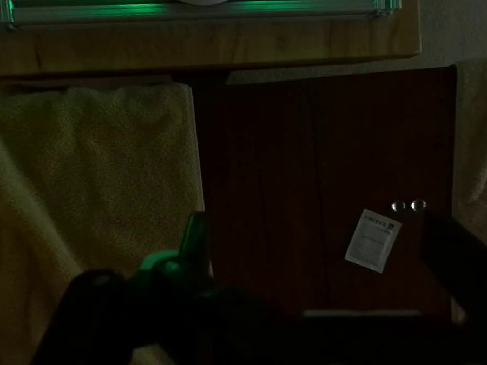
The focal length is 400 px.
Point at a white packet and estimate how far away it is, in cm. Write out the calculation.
Position in the image: (373, 240)
Opposite edges: (362, 266), (383, 215)
Size in pixels = √((383 - 362)² + (266 - 215)²) = 55 px
Actual size ≈ 7.7 cm
Depth = focal length × actual size / size in pixels = 400 × 7.7 / 55 = 56.0 cm
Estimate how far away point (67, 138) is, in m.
0.489
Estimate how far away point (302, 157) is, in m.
0.538
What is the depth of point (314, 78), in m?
0.532
